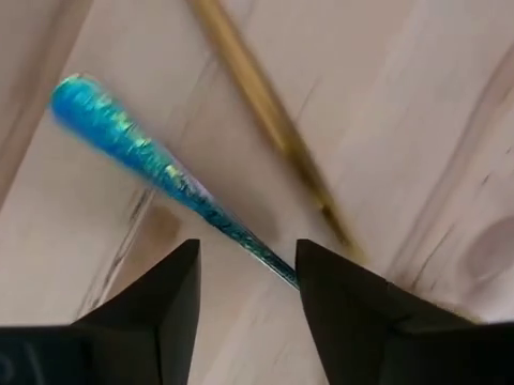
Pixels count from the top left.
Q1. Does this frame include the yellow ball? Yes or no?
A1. No

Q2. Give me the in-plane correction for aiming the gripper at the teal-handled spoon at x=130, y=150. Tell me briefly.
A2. Just 3.9 centimetres to the left and 3.0 centimetres up.

